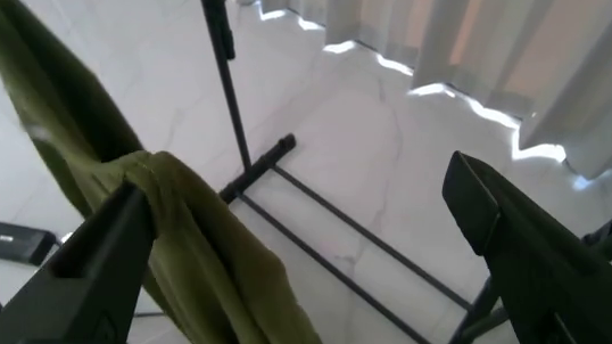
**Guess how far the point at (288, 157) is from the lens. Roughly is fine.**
It's 48 in away.

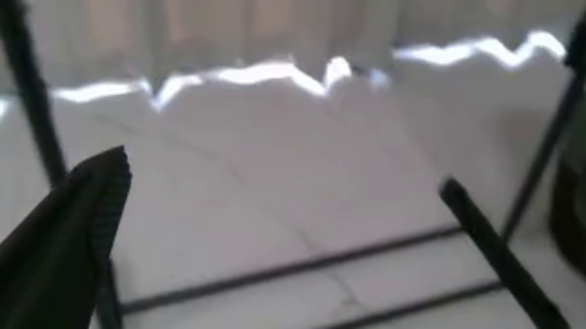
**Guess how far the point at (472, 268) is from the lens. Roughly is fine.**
It's 44 in away.

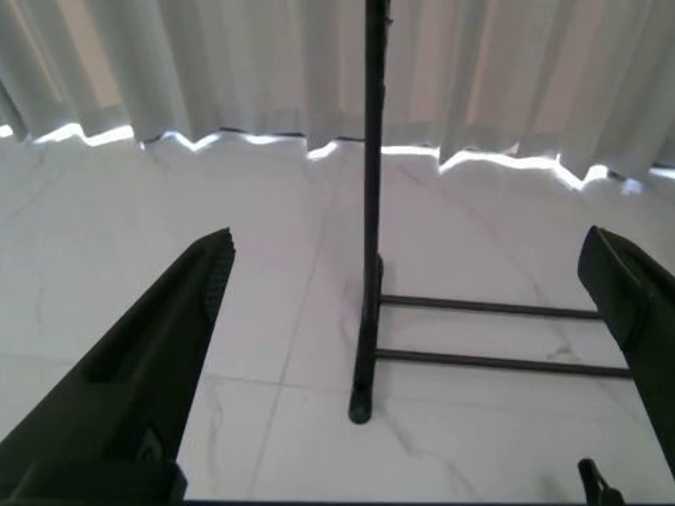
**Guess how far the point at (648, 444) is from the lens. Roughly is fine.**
It's 29 in away.

